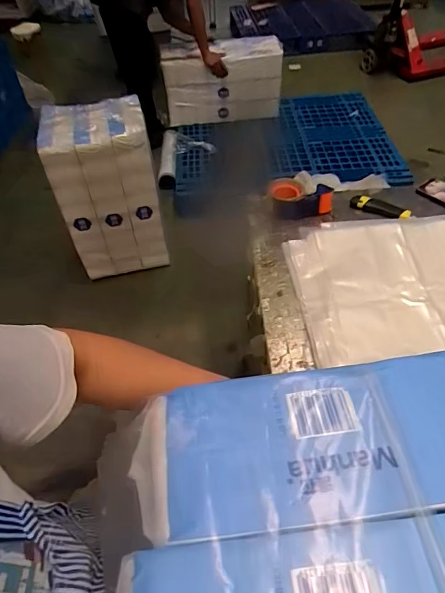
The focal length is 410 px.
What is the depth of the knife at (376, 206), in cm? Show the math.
Edges: (350, 199), (410, 216)
Physical size across the view ≈ 15.3 cm
Size in the image = √((410 - 350)² + (216 - 199)²) = 62 px
Depth = focal length · physical size / size in the image = 410 · 15.3 / 62 = 101.2 cm
